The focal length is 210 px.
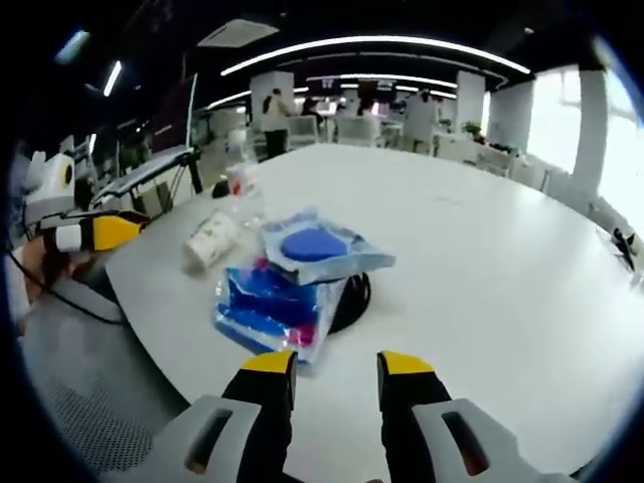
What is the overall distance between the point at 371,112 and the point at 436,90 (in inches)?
138.75

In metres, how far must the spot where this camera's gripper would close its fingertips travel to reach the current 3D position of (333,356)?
0.072

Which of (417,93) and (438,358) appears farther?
(417,93)

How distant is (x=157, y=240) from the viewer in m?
0.355

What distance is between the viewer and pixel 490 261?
283 mm

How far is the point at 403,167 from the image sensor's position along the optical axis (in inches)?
27.57

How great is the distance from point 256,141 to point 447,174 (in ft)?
12.318

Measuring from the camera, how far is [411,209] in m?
0.420

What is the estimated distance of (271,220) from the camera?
1.279 ft

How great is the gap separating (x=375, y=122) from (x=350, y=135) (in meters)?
0.370

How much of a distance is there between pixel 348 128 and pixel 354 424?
2823mm

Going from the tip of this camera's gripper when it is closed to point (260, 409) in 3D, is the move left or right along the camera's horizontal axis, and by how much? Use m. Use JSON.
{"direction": "left", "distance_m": 0.036}

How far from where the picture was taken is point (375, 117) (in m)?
2.258

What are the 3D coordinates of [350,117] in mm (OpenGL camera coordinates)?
(221, 1668, -2262)

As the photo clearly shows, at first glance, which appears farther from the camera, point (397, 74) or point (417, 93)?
point (397, 74)

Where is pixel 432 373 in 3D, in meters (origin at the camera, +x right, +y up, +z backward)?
(0.044, -0.054, -0.075)

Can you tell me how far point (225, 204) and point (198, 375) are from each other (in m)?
0.415

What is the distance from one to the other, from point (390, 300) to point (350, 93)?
4840mm

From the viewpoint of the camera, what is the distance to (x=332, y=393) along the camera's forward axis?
0.154m

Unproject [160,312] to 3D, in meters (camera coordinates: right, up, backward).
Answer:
(-0.237, -0.084, -0.213)

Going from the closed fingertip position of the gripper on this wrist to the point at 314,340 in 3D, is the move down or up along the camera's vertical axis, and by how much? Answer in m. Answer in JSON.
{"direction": "down", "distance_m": 0.020}

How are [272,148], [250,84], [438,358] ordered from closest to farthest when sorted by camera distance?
[438,358] < [272,148] < [250,84]

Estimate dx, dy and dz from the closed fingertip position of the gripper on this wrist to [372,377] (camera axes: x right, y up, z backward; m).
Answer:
(0.024, -0.058, -0.037)

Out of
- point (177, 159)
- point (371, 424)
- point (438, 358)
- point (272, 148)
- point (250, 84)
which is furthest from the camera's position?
point (250, 84)

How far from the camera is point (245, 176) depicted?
1.050ft

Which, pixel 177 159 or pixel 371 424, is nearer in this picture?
pixel 371 424

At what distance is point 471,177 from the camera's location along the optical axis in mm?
671
